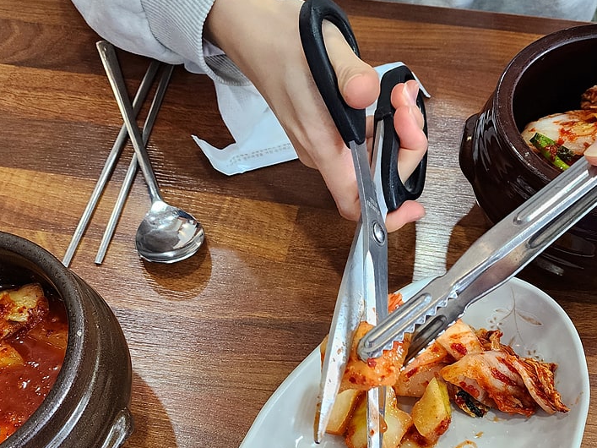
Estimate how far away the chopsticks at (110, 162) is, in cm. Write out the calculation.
Edge pixels: (157, 62), (70, 265)
True span ≈ 14.8 cm
Apparent span = √((157 − 70)² + (265 − 62)²) = 221 px
Focal length ≈ 810 px
Depth = focal length × true span / apparent span = 810 × 14.8 / 221 = 54.2 cm
